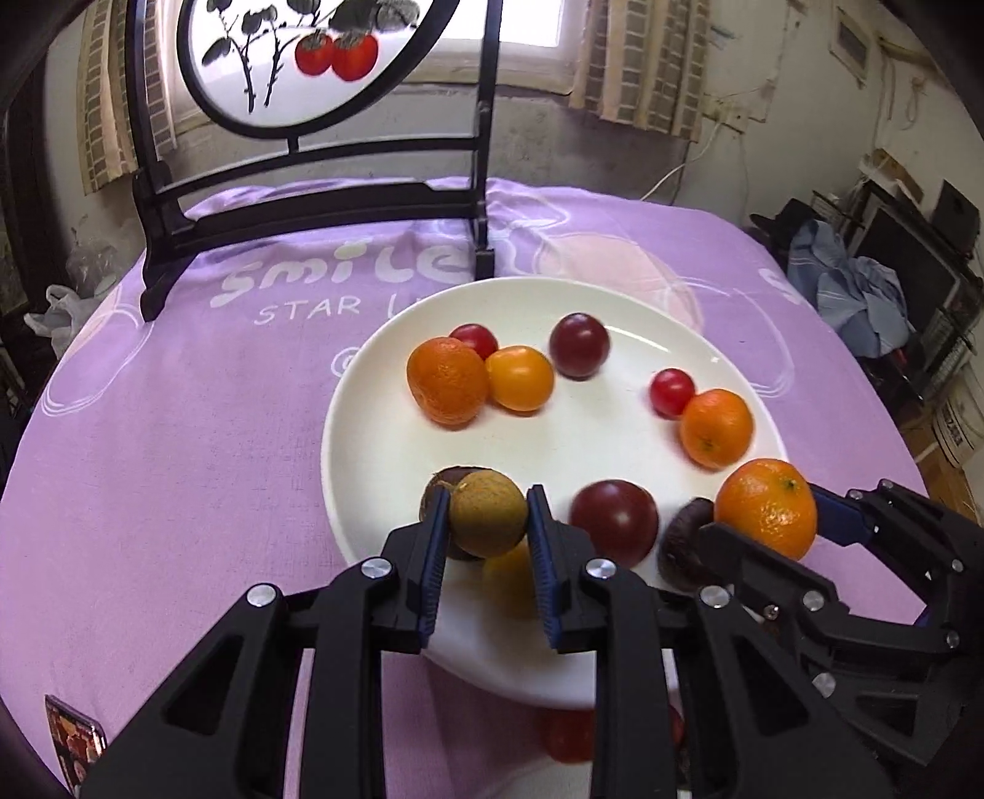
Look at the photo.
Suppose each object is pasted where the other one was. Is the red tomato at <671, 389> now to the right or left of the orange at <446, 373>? Left.
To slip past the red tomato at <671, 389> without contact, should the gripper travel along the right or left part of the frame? Left.
